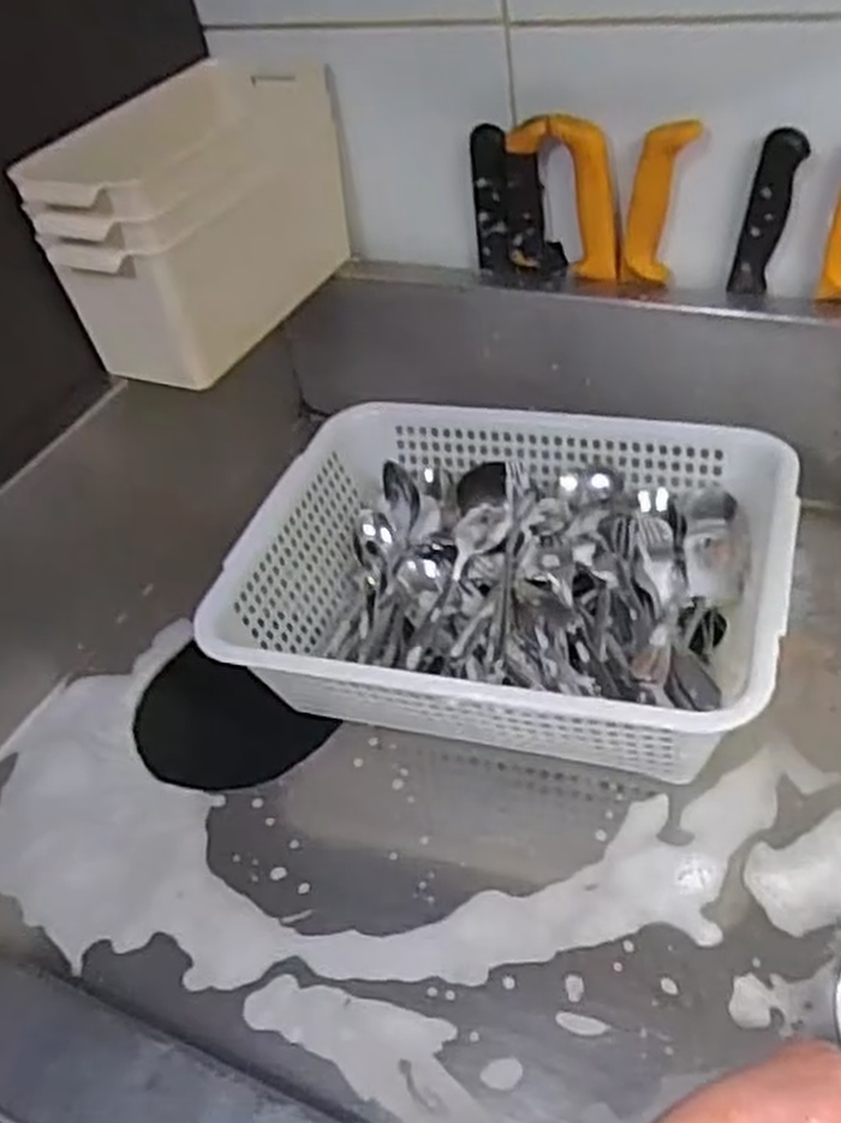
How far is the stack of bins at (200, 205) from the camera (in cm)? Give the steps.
Endpoints: (43, 253), (331, 98)
Physical span ~ 28.6 cm
Span in pixels = sqrt((331 - 43)**2 + (253 - 98)**2) = 327 px
Focal length ~ 940 px
Depth = focal length * physical span / span in pixels = 940 * 28.6 / 327 = 82.2 cm
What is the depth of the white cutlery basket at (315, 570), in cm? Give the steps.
Endpoints: (223, 558), (779, 665)
Physical span ~ 44.7 cm
Span in pixels = sqrt((779 - 223)**2 + (665 - 558)**2) = 566 px
Depth = focal length * physical span / span in pixels = 940 * 44.7 / 566 = 74.2 cm
